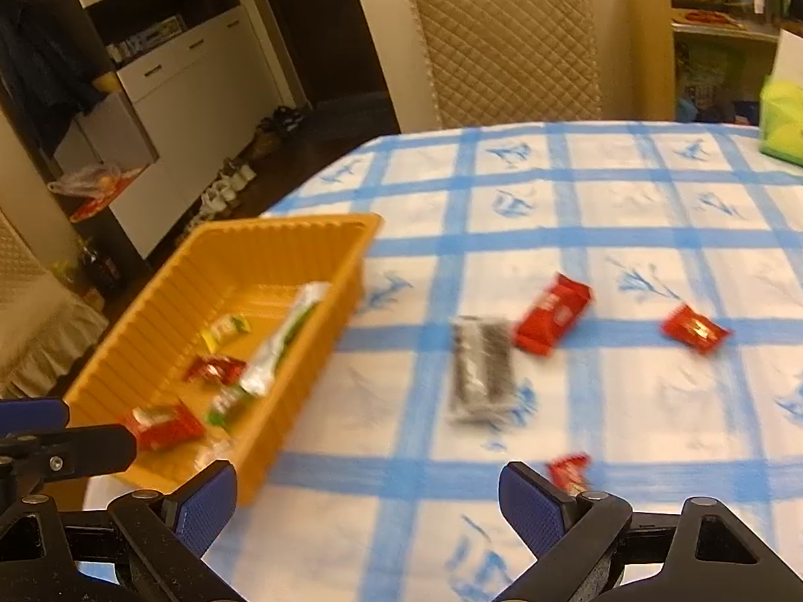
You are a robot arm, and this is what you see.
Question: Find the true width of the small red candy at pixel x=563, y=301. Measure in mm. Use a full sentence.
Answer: For the small red candy at pixel x=563, y=301, the width is 31 millimetres.

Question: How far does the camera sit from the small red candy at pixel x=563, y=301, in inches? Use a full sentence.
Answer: The distance between the lens and the small red candy at pixel x=563, y=301 is 13.2 inches.

